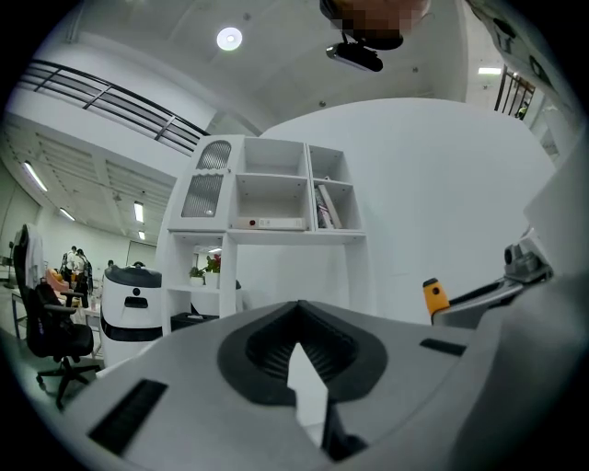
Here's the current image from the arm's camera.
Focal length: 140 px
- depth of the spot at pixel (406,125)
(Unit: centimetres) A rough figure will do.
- 85 centimetres
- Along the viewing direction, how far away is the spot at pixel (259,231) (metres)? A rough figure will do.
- 0.60 metres
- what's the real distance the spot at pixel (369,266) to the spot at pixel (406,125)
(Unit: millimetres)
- 1321 millimetres
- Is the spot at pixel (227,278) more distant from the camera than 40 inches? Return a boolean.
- False
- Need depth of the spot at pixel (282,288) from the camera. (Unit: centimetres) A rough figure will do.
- 123 centimetres
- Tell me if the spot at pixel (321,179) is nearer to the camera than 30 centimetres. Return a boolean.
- False
